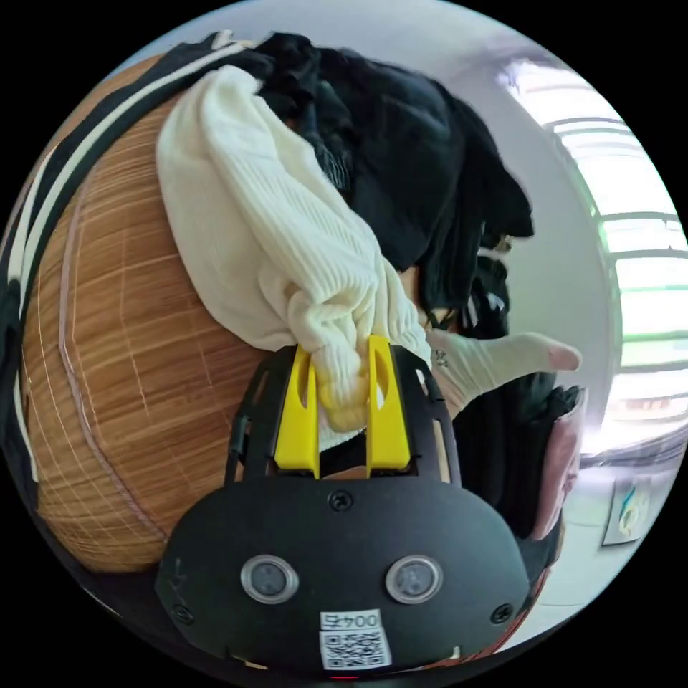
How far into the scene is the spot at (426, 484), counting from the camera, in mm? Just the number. 46
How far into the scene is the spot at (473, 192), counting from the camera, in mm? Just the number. 198
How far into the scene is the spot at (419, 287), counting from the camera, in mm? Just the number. 230
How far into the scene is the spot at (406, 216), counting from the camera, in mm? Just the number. 200
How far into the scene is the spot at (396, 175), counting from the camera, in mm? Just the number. 179
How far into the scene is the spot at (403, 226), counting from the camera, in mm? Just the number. 203
